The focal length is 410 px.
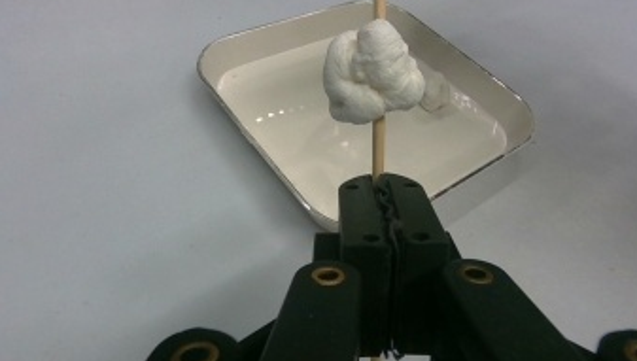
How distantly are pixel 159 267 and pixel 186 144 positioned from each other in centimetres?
6.9

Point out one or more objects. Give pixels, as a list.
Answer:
- skewer (377,150)

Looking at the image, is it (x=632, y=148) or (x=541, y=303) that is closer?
(x=541, y=303)

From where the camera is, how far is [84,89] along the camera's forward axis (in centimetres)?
23.3

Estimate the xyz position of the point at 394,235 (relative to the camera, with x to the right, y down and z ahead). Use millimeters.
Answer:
(15, 11, 82)

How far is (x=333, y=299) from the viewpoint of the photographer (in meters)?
0.066

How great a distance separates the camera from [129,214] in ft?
0.610

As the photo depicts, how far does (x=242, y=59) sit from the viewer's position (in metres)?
0.253

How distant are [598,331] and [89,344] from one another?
0.206 metres

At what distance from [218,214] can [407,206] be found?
120 millimetres

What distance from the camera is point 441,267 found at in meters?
0.076

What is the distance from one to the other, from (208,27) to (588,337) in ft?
0.909

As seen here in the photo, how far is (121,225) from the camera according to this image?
0.182 metres

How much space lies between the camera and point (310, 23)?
0.270 meters

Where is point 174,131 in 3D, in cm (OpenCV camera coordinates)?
(-7.5, -2.5, 21.9)

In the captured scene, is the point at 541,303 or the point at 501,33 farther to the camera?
the point at 501,33

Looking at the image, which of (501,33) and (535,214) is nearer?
(535,214)

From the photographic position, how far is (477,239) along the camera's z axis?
0.194m
